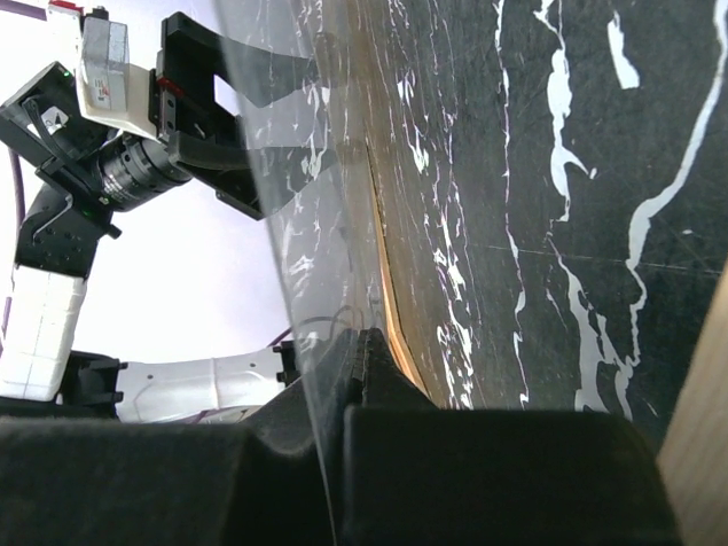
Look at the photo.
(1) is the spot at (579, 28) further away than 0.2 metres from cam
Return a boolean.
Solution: False
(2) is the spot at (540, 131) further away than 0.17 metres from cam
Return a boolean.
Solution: False
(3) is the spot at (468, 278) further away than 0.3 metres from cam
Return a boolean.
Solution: False
